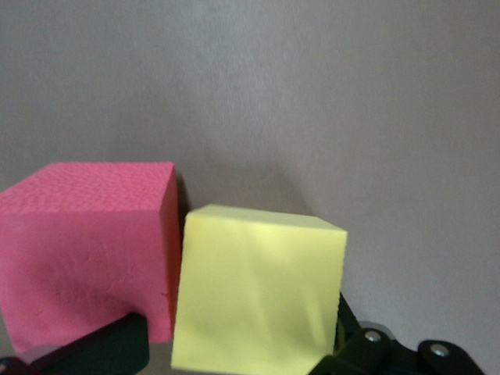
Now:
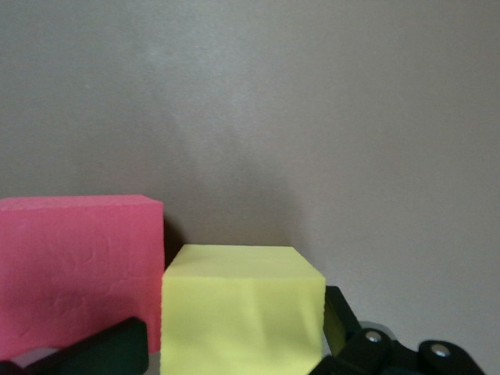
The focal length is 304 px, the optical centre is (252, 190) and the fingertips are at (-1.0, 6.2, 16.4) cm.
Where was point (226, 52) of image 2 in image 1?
[269, 9]
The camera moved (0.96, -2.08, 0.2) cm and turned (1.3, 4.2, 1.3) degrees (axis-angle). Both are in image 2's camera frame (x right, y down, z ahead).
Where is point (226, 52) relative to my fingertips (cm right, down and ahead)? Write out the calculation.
Same point in image 1: (269, 9)
Lens distortion: small
With the camera's turn undone = (269, 9) rotated by (-1.3, -4.2, -1.3) degrees = (243, 18)
Parallax in y = 18 − 52 = -34 px
Pixels from centre = 18 − 190 = -172 px
Depth = (focal length × move down − pixels from centre × move ahead) / parallax = (304 × (-2.08) − (-172) × 0.2) / (-34) = (-632.32 − (-34.4)) / (-34) = -597.92 / (-34) = 17.6 cm
Right of the camera = (x − centre x) × depth / focal length = (226 − 252) × 17.6 / 304 = -1.5 cm
Down from the camera = (y − centre y) × depth / focal length = (52 − 190) × 17.6 / 304 = -8.0 cm
From the fingertips = (right, down, depth) − fingertips = (-1.5, -8.0, 17.6) − (-1.0, 6.2, 16.4) = (-0.5, -14.2, 1.2) cm
Between the fingers? no
